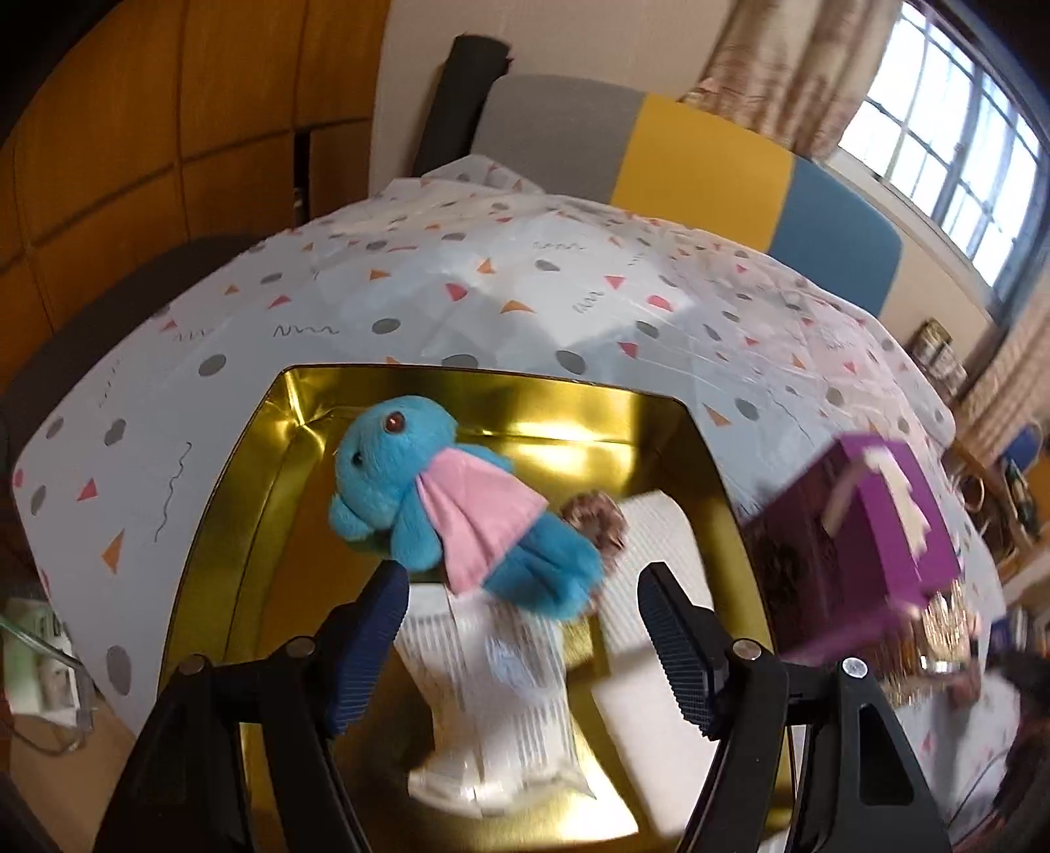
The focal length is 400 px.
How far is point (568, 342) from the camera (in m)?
0.367
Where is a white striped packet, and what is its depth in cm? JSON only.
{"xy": [498, 695], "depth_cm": 14.7}
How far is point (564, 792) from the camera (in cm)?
13.7
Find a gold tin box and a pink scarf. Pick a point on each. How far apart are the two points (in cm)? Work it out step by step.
Gold tin box: at (262, 473), depth ≈ 20.9 cm
Pink scarf: at (446, 505), depth ≈ 18.3 cm
Offset across the image ≈ 12.4 cm
Depth offset = 20.9 − 18.3 = 2.6 cm
Total distance = √(offset across the image² + depth offset²) = √(12.4² + 2.6²) = 12.7 cm
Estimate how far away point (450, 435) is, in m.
0.208
